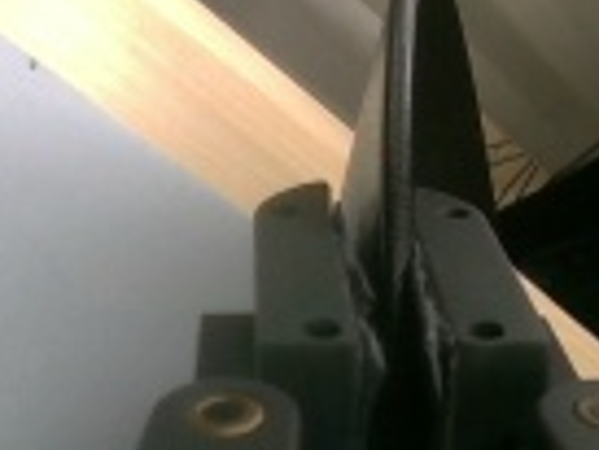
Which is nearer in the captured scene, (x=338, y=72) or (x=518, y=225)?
(x=518, y=225)

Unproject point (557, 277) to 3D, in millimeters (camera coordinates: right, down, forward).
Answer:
(417, 84, 1557)

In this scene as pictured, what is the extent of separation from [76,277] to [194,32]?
5.47 inches

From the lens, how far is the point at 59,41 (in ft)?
0.814

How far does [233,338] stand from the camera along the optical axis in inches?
3.69

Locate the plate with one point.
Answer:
(413, 120)

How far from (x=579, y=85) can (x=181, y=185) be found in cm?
161.6

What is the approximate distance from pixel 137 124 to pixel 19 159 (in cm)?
7.6

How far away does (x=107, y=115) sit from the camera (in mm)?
213

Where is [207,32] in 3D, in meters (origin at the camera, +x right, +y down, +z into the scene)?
(-0.030, -0.063, 0.309)

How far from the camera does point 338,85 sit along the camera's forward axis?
6.596 feet

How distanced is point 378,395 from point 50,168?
0.119 metres

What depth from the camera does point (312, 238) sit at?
0.106 metres

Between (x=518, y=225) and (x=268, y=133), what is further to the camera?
(x=518, y=225)

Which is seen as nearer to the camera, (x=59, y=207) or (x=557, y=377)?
(x=557, y=377)

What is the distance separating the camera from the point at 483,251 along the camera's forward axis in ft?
0.317

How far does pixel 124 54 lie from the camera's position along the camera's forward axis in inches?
10.58

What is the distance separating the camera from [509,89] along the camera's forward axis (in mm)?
1730
